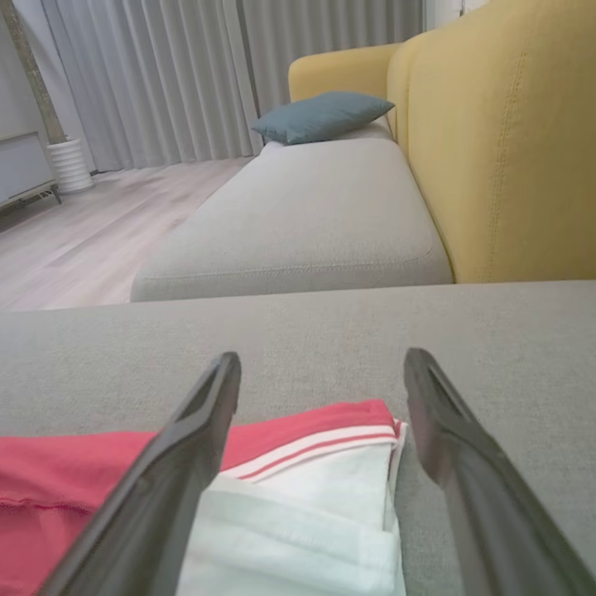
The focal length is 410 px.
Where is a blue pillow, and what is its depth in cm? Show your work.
Location: (310, 121)
Edge pixels: (262, 136), (382, 99)
Apparent span = sqrt((382 - 262)^2 + (136 - 99)^2) = 126 px
Real span ≈ 52.0 cm
Distance from the camera = focal length * real span / apparent span = 410 * 52.0 / 126 = 169.2 cm
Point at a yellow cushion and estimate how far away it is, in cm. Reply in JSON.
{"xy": [583, 98], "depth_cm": 44.3}
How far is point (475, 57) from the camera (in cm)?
55.2
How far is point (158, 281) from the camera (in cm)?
69.9
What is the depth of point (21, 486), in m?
0.26
